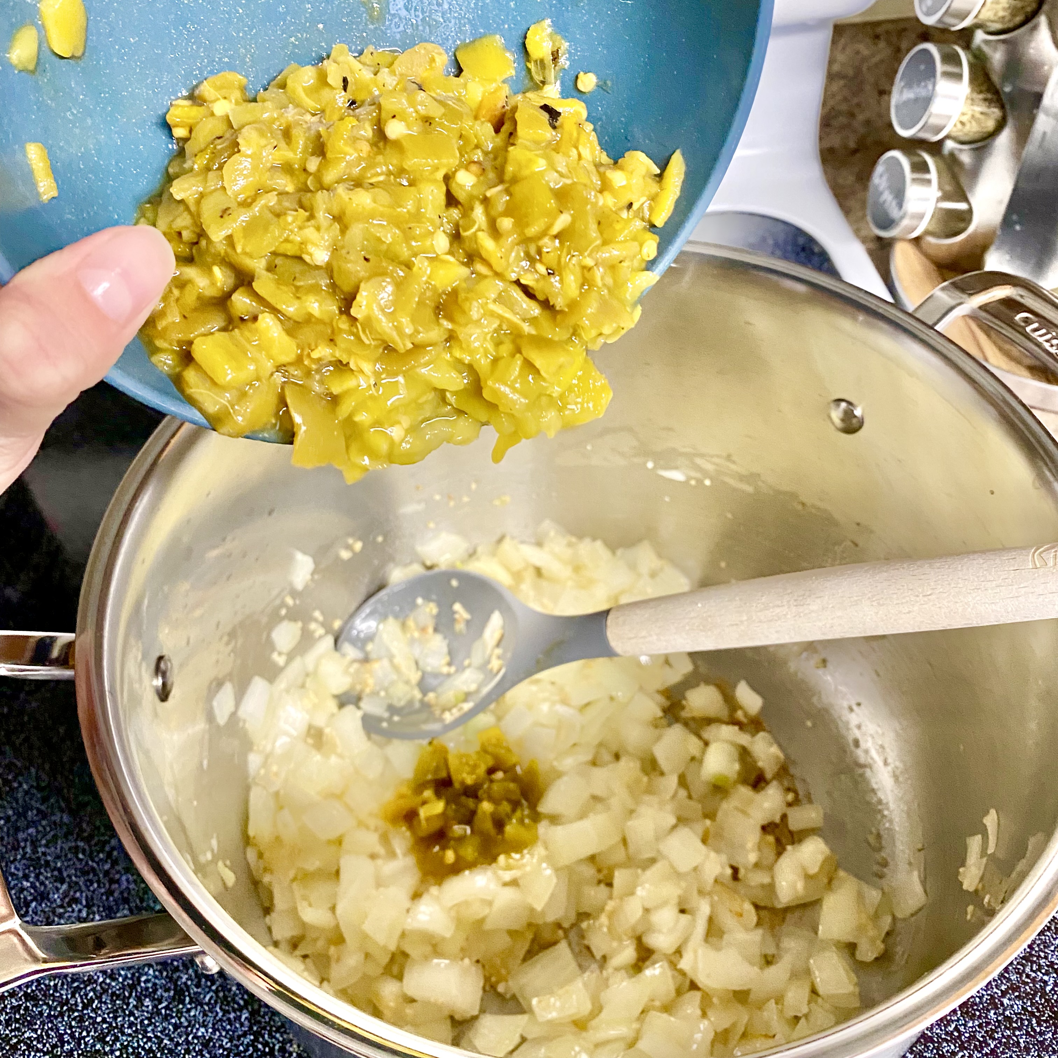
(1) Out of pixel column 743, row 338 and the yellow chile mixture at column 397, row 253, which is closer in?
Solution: yellow chile mixture at column 397, row 253
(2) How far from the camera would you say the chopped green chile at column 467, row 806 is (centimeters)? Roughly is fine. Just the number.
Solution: 43
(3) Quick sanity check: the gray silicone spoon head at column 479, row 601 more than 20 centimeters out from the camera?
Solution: Yes
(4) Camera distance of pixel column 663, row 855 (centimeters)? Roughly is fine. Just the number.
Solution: 43
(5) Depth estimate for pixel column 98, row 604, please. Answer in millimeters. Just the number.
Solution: 357
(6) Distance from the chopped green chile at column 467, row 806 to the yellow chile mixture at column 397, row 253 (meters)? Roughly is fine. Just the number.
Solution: 0.17
